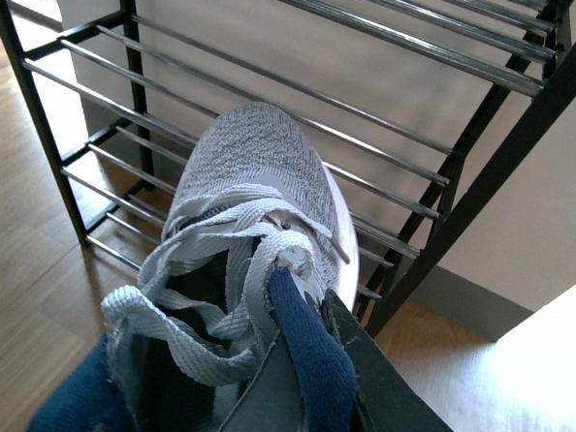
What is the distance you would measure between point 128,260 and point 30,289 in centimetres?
15.7

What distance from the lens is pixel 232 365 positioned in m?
0.086

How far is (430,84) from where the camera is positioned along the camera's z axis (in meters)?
0.433

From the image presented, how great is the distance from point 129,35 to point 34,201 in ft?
1.321

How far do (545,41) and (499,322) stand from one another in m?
0.490

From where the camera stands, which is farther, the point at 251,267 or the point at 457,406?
the point at 457,406

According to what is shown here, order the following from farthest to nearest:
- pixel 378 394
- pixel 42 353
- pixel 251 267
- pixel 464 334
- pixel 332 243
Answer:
1. pixel 464 334
2. pixel 42 353
3. pixel 332 243
4. pixel 251 267
5. pixel 378 394

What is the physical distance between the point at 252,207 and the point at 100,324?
0.600m

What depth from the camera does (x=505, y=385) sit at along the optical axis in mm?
665

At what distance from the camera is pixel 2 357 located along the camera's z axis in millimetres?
552

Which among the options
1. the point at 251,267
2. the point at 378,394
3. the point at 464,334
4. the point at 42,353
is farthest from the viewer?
the point at 464,334

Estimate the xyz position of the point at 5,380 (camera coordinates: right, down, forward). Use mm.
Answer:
(-395, 230, 533)

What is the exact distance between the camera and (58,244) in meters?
0.693

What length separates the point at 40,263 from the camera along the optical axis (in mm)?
663

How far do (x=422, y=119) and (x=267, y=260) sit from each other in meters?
0.429

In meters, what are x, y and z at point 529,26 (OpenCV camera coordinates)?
(0.199, -0.156, 0.315)

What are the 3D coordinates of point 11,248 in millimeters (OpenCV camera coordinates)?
(-489, 57, 674)

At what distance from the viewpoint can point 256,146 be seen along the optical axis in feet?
0.578

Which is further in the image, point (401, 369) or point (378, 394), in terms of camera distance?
point (401, 369)

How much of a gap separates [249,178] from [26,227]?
723 mm

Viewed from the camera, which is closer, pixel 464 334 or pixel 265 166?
pixel 265 166

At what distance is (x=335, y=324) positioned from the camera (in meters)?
0.079

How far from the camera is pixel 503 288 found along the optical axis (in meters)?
0.593
